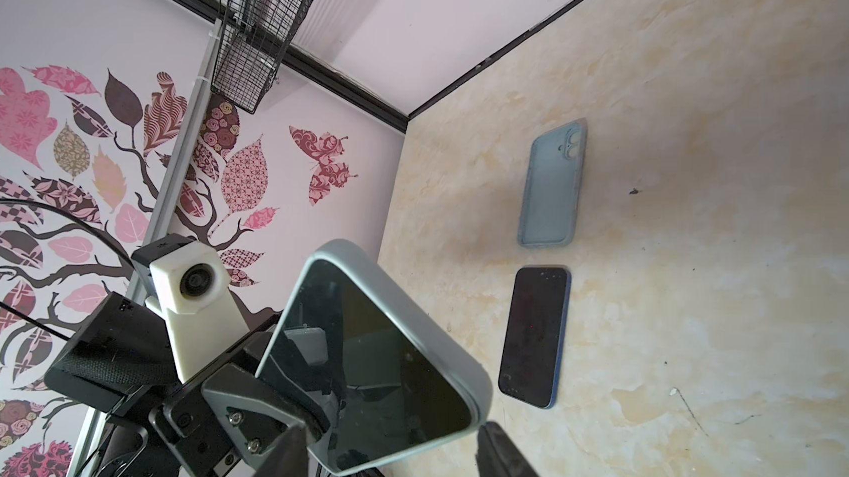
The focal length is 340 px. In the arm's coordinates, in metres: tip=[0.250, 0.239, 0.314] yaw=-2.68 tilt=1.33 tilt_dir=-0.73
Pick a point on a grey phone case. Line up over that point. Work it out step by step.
Grey phone case: pixel (424, 333)
Going straight down, the gripper lands at: (456, 449)
Gap right in the picture ≈ 0.016 m, ignoring height (the point only appears left of the landing spot because of the viewpoint)
Gap up in the picture ≈ 0.024 m
Picture right, in the arm's axes = (cos(yaw), sin(yaw)) = (cos(-2.68), sin(-2.68)) = (-0.895, -0.445)
Picture up, in the arm's axes = (-sin(yaw), cos(yaw)) = (0.445, -0.895)
Move = gap right × picture right + gap up × picture up = 0.016 × (-0.895, -0.445) + 0.024 × (0.445, -0.895) = (-0.004, -0.029) m
Goal = tip + move = (0.250, 0.239) + (-0.004, -0.029) = (0.246, 0.210) m
Length of the move = √((-0.004)² + (-0.029)²) = 0.029 m
Lined up before the move (within 0.02 m)? 0.029 ≥ 0.02, so no
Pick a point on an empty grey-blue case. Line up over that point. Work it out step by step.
Empty grey-blue case: pixel (550, 187)
Going straight down, the gripper lands at: (456, 449)
Gap right in the picture ≈ -0.046 m, ignoring height (the point only appears right of the landing spot because of the viewpoint)
Gap up in the picture ≈ 0.304 m
Picture right, in the arm's axes = (cos(yaw), sin(yaw)) = (cos(-2.68), sin(-2.68)) = (-0.895, -0.445)
Picture up, in the arm's axes = (-sin(yaw), cos(yaw)) = (0.445, -0.895)
Move = gap right × picture right + gap up × picture up = -0.046 × (-0.895, -0.445) + 0.304 × (0.445, -0.895) = (0.176, -0.252) m
Goal = tip + move = (0.250, 0.239) + (0.176, -0.252) = (0.426, -0.013) m
Length of the move = √(0.176² + (-0.252)²) = 0.307 m
Lined up before the move (within 0.02 m)? 0.307 ≥ 0.02, so no
